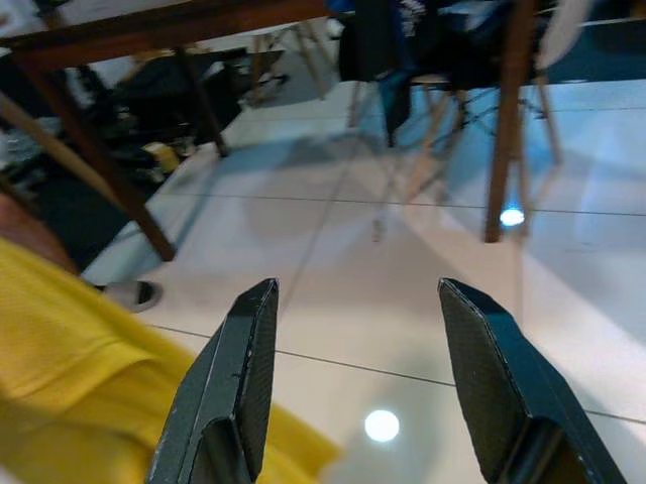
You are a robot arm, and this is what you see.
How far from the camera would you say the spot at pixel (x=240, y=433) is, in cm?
Maybe 7.0 centimetres.
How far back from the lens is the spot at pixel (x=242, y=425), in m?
0.070 metres.
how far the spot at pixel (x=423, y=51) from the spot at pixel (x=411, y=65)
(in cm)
About 2.9 centimetres.
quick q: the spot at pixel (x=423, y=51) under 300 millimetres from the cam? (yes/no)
No.
